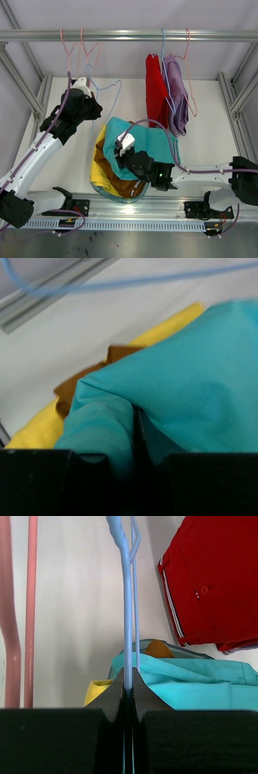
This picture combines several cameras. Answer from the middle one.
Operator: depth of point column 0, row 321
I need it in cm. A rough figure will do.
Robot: 43 cm
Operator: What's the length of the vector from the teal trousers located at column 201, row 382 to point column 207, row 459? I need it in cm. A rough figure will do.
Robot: 13 cm
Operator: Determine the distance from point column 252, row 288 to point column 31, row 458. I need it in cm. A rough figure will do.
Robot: 59 cm
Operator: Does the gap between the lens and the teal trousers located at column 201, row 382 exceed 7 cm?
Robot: Yes
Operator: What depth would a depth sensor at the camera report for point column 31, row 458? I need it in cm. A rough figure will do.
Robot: 3 cm
